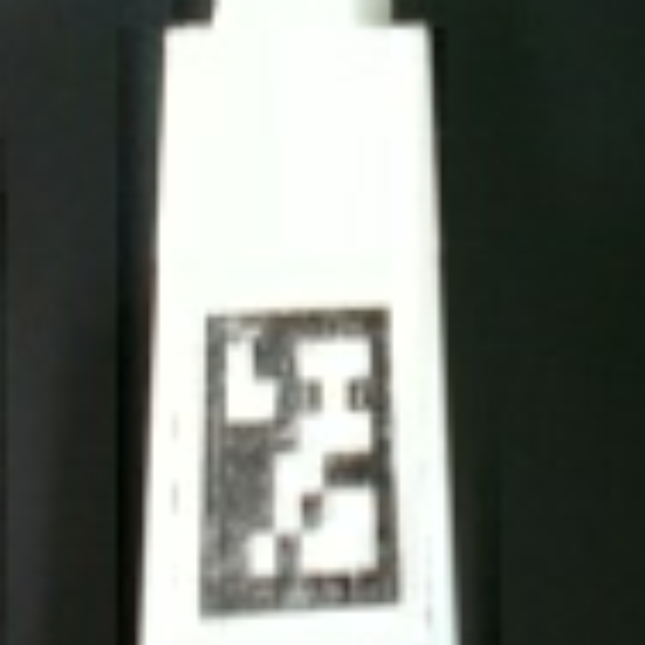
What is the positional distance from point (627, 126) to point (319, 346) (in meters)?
0.07

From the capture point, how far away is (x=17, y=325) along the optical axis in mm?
148

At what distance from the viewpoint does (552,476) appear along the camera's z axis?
0.14 meters

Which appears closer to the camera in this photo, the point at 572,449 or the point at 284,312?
the point at 284,312

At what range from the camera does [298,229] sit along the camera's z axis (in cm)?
11.6

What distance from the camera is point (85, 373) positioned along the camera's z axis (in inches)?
5.75

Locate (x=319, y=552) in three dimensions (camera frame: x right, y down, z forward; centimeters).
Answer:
(0.0, 1.2, 10.4)

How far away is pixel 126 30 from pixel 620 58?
0.07m

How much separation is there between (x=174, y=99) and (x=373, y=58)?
0.074 ft

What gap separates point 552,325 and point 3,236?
76 millimetres

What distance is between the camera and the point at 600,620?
0.14m

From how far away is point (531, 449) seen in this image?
0.14m

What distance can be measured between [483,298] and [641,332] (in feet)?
0.07

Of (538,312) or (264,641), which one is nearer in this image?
(264,641)

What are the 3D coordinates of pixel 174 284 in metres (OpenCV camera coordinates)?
(-0.015, -0.002, 0.115)

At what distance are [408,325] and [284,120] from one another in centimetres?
2.1

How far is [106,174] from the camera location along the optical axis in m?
0.16

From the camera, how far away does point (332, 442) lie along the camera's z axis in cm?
10.8

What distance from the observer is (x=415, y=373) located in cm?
11.0

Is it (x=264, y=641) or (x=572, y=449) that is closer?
(x=264, y=641)

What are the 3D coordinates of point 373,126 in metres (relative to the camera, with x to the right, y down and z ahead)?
(0.006, -0.012, 0.121)
